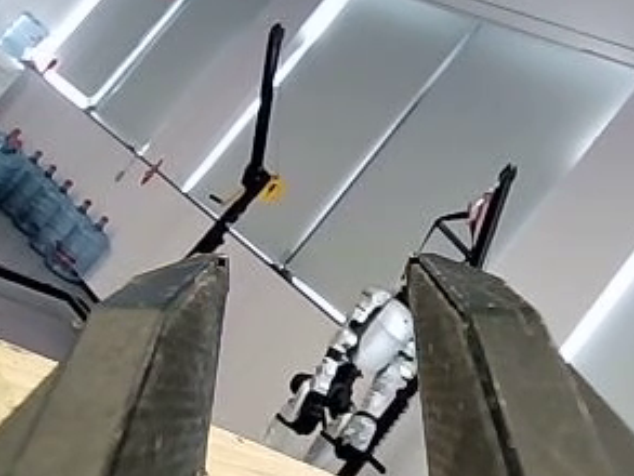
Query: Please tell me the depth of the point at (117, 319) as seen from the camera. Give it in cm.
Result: ~7.6 centimetres
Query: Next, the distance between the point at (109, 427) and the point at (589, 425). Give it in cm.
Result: ~4.5 centimetres
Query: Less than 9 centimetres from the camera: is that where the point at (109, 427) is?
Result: Yep
